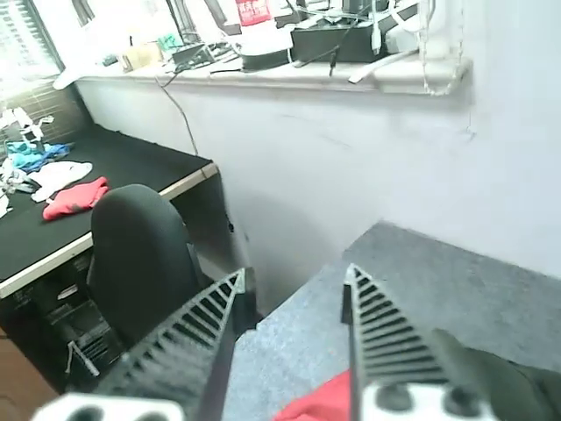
Of the black chair seen at x=140, y=254 and pixel x=26, y=189, the one sitting further away is pixel x=26, y=189.
Measured from the camera, pixel x=183, y=251 is 66.9 centimeters away.
The black chair seen at x=140, y=254 lies at a distance from pixel x=183, y=251 of about 10.3 centimeters.
Of pixel x=437, y=170 and pixel x=81, y=210, the shallower in depth is pixel x=437, y=170.
Pixel x=236, y=102 has a depth from the camera of 89.4 centimeters.
